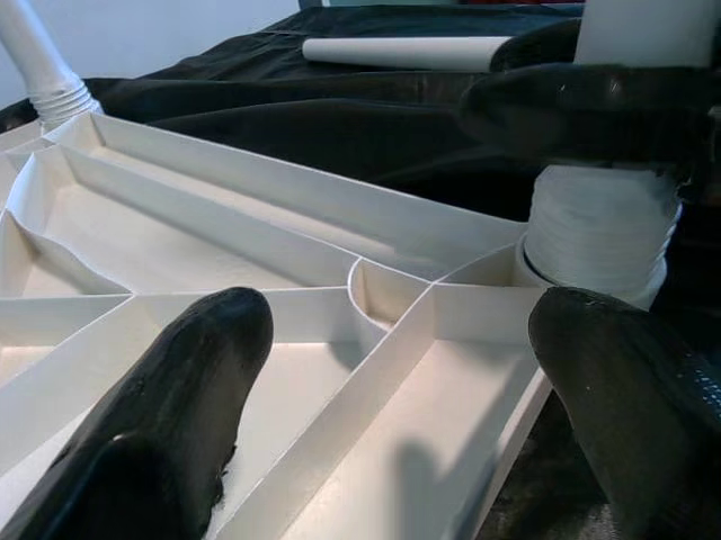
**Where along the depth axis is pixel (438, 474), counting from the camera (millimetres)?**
141 mm.

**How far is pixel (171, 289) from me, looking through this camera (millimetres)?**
240 mm.

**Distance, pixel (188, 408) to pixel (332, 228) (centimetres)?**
19.9 cm.

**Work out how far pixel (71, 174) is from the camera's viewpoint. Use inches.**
14.4 in.

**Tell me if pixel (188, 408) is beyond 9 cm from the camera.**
No.

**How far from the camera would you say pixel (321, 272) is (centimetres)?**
21.9 cm.

